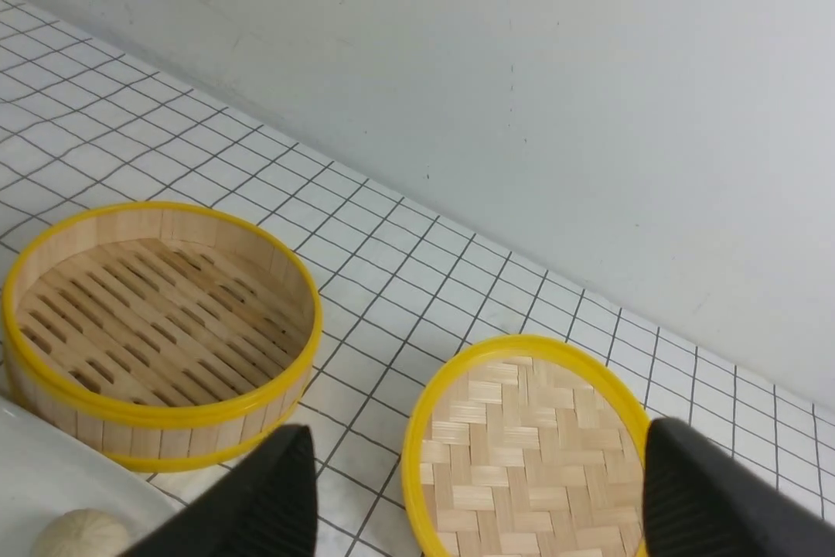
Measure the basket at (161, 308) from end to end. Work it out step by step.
Real size ≈ 22.9 cm
Edge pixels: (24, 250), (294, 406)
Size in the image = sqrt((294 - 24)^2 + (406 - 250)^2) = 312 px
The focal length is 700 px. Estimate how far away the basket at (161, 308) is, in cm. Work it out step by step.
Depth = focal length * real size / size in the image = 700 * 22.9 / 312 = 51.4 cm
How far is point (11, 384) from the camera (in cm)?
49.0
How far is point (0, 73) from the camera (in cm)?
77.7
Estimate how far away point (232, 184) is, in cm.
76.4
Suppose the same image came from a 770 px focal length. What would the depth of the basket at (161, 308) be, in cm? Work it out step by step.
Depth = focal length * real size / size in the image = 770 * 22.9 / 312 = 56.5 cm
